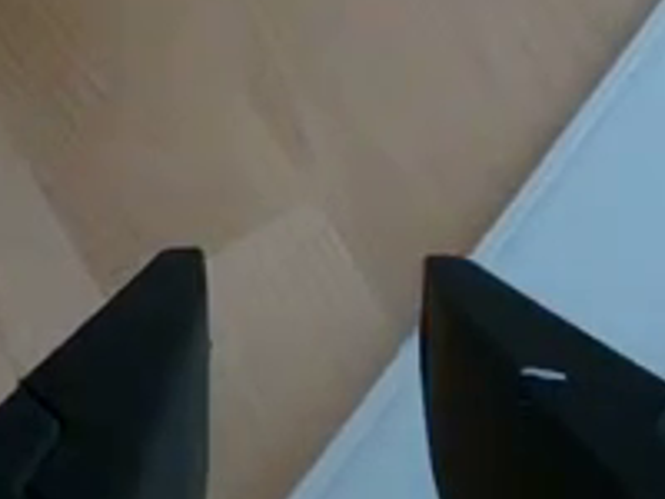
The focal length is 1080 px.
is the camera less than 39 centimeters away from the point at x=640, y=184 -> Yes.
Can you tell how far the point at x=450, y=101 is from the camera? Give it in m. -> Roughly 0.220 meters.
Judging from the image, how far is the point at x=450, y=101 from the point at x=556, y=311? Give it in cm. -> Close to 4.5 centimeters.
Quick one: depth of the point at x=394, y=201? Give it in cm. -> I'd say 21.4 centimeters.
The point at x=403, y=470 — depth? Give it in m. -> About 0.201 meters from the camera.
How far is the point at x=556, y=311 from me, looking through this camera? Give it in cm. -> Close to 21.2 centimeters.
